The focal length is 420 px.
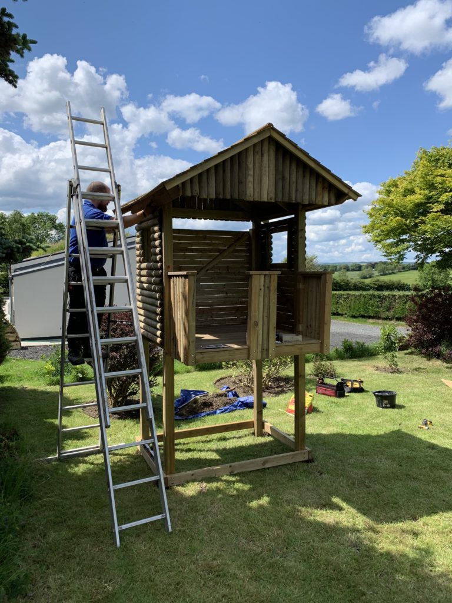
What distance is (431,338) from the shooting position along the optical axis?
1474 cm

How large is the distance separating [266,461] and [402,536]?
218cm

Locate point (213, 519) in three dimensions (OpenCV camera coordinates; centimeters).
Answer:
(-15, 261, 501)

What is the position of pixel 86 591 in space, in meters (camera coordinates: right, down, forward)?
(-1.27, 2.64, 3.80)

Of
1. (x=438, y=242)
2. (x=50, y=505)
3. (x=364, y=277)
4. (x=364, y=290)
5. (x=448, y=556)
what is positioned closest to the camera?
(x=448, y=556)

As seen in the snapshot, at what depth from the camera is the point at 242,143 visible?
564 cm

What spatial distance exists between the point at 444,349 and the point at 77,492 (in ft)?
41.8

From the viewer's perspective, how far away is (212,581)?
13.1 ft

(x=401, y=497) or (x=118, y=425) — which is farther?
(x=118, y=425)

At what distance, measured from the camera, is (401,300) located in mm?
26703

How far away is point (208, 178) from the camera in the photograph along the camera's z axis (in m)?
5.57

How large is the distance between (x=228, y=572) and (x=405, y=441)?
4.58 m

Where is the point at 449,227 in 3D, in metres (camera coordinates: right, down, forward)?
(7.38, -2.43, 13.78)

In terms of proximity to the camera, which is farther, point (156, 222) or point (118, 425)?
point (118, 425)

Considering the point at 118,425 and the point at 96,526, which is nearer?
the point at 96,526

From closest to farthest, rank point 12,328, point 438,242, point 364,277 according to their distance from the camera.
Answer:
point 12,328 < point 438,242 < point 364,277

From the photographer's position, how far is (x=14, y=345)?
1197 centimetres

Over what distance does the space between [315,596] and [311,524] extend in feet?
3.66

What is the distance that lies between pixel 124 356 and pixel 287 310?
3.87 metres

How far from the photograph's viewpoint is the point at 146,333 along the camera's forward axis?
668 centimetres

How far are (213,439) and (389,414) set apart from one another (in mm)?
3903

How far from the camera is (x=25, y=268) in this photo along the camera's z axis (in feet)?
69.4

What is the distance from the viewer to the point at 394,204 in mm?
15781
